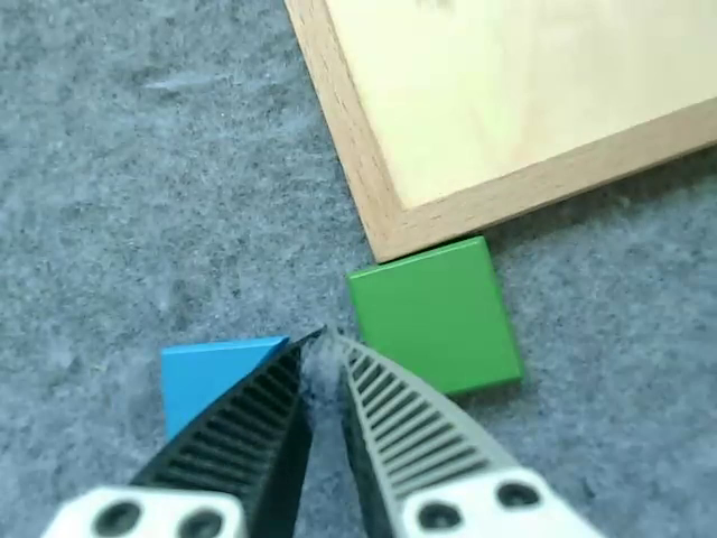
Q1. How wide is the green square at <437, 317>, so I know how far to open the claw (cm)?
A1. 3.3

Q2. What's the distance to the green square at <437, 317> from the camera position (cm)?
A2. 12.0

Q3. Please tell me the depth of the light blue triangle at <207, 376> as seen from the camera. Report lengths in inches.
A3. 5.1

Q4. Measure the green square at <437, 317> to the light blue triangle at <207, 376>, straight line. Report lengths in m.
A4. 0.060

